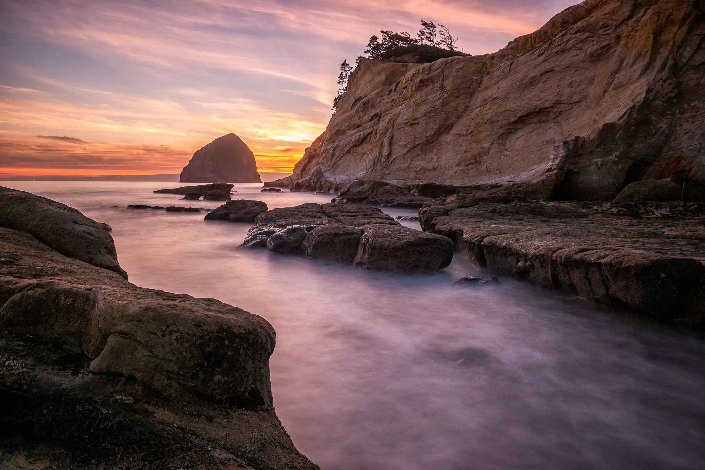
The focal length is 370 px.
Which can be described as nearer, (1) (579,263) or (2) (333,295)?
(1) (579,263)

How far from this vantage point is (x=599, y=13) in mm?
13977

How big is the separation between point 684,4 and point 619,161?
580cm

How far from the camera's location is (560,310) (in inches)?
136

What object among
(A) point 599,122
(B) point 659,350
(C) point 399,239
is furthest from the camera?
(A) point 599,122

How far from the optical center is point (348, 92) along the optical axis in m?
33.8

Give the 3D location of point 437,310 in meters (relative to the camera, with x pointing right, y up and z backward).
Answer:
(0.85, -0.76, -3.65)

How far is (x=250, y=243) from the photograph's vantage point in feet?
22.0

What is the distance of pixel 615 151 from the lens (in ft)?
34.0

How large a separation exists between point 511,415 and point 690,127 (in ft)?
41.3

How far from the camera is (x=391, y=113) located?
24.3m

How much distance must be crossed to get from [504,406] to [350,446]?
922 millimetres

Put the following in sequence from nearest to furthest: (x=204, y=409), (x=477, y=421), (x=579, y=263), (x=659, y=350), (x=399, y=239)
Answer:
(x=204, y=409) < (x=477, y=421) < (x=659, y=350) < (x=579, y=263) < (x=399, y=239)

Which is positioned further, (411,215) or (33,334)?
(411,215)

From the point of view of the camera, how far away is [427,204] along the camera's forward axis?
29.7 ft

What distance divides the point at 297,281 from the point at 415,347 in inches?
88.5

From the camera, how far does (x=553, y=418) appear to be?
1.97 meters

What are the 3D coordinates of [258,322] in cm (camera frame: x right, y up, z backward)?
(-42, -39, -162)

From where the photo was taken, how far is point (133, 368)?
1253mm

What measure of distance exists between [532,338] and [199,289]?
357 cm

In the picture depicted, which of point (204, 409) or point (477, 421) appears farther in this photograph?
point (477, 421)

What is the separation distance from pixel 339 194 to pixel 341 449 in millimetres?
17446

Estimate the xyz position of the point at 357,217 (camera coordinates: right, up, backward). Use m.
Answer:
(0.09, 0.36, -7.38)
